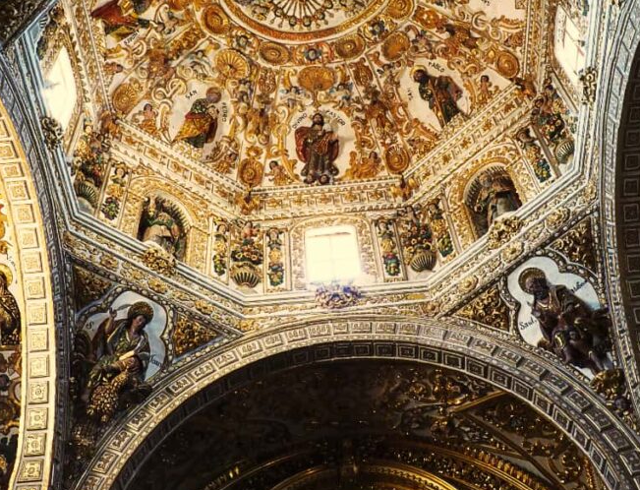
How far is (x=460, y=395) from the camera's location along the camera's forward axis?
13.9 m

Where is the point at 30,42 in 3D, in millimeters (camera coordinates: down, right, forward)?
(-2792, -3996, 12340)

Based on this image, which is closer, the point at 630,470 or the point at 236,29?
the point at 630,470

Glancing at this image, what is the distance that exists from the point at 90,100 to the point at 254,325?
4605 mm

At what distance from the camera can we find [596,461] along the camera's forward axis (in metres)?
12.1

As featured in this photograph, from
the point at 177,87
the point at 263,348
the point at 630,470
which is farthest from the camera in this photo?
the point at 177,87

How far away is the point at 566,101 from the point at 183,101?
6787 mm

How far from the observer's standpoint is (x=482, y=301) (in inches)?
540

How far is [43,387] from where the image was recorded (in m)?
12.3

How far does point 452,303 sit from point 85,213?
5766 mm

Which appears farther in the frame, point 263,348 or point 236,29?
point 236,29

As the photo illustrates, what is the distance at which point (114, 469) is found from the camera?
12.2m

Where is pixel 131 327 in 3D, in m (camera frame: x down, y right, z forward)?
(1.21, -2.79, 13.44)

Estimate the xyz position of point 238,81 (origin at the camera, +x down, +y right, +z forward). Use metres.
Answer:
(-3.09, -1.54, 16.87)

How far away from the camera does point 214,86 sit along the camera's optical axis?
16.7m

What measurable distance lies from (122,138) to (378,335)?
5.55 meters

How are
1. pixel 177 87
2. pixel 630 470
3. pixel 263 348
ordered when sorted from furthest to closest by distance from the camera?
pixel 177 87 > pixel 263 348 > pixel 630 470

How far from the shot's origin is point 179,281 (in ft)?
46.2

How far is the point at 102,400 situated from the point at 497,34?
28.9ft

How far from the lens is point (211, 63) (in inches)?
654

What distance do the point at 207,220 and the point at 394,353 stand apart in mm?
4190

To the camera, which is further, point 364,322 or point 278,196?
point 278,196

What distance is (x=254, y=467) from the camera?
14.8m
